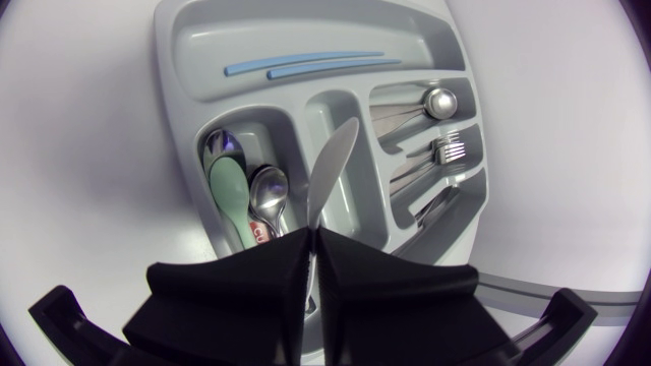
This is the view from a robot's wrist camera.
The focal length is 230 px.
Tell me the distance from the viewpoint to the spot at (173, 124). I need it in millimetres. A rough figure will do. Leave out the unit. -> 104
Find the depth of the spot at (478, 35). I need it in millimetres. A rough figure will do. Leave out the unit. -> 377
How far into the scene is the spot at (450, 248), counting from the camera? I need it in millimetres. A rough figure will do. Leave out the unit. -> 223
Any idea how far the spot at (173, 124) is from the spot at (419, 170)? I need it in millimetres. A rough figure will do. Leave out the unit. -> 256
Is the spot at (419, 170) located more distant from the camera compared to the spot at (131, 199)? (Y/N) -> Y
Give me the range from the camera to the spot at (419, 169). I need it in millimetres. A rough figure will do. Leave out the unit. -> 262
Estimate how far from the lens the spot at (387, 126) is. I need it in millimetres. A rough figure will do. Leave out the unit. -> 228
